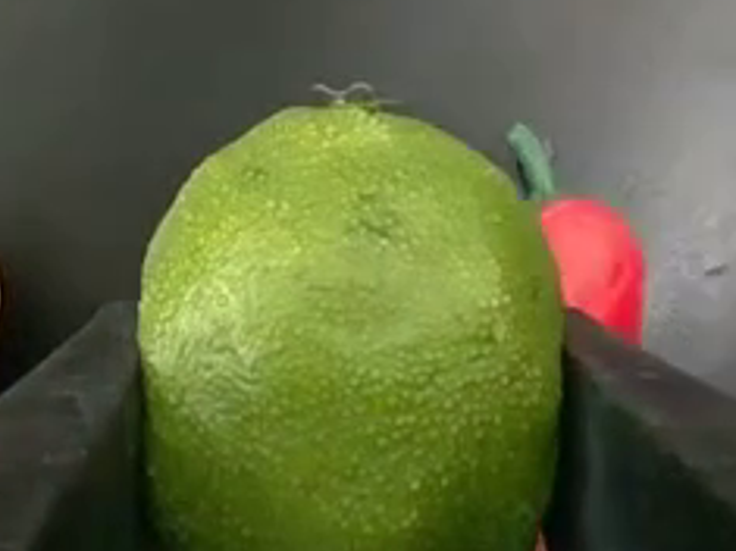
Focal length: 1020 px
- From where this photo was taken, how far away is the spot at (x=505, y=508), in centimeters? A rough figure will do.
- 9 centimeters
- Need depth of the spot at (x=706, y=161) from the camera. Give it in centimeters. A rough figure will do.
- 13 centimeters
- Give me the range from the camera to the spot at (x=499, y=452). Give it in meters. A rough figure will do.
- 0.09 meters
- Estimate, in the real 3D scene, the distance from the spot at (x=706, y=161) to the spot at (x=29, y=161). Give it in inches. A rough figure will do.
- 4 inches
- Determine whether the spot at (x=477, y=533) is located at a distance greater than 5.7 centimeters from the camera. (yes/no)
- Yes
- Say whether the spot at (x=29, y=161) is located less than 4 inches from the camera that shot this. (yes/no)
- No
